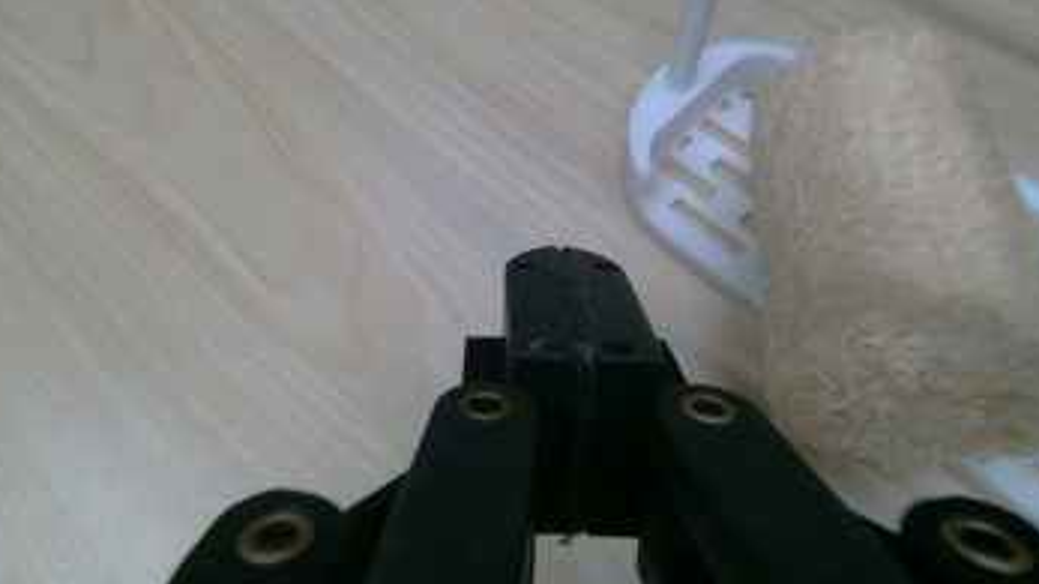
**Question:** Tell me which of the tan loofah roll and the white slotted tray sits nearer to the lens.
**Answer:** tan loofah roll

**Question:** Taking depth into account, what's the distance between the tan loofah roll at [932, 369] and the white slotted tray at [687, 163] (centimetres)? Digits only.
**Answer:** 9

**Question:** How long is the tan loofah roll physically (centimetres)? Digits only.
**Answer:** 8

